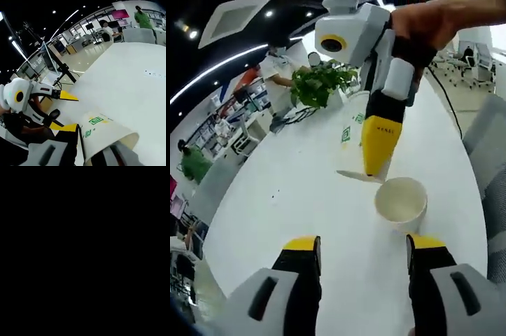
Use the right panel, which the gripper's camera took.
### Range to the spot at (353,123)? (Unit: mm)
140

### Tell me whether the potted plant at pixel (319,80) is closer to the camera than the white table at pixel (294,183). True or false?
false

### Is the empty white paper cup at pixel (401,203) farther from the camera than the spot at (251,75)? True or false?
false

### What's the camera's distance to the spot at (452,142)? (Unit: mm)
324

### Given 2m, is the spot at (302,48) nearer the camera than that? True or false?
false

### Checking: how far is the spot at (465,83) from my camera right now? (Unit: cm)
192.7

